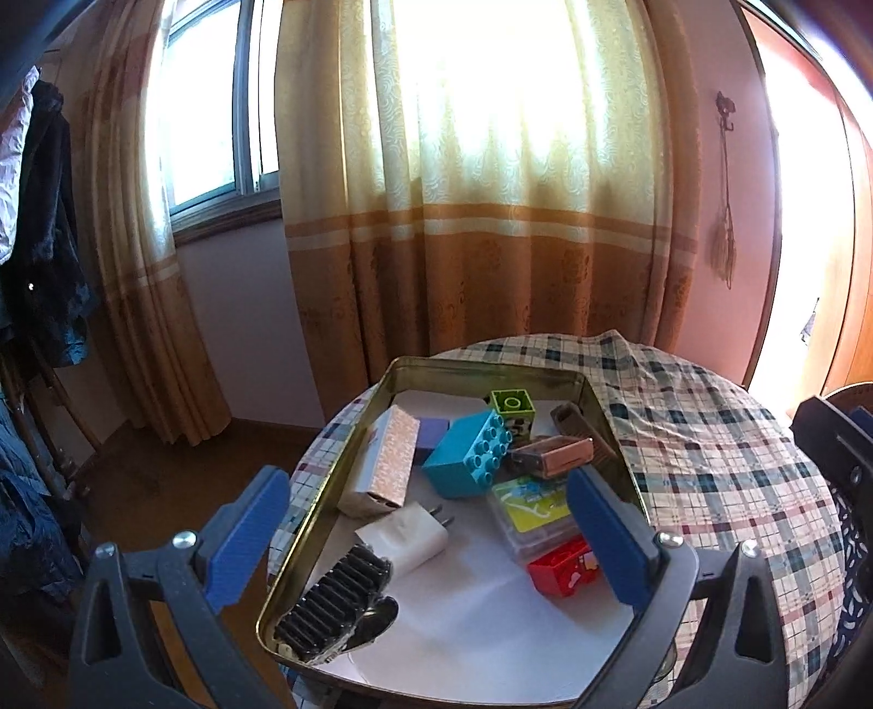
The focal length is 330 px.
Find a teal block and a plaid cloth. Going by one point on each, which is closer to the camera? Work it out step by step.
Teal block: at (459, 468), depth ≈ 20.9 cm
Plaid cloth: at (704, 458), depth ≈ 23.9 cm
Comparison: 20.9 < 23.9
Closer: teal block
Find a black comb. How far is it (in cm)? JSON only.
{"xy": [316, 629], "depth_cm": 10.8}
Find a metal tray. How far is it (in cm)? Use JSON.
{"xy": [456, 377], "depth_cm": 33.5}
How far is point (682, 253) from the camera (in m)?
0.52
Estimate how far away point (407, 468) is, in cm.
21.2
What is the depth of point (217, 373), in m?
1.11
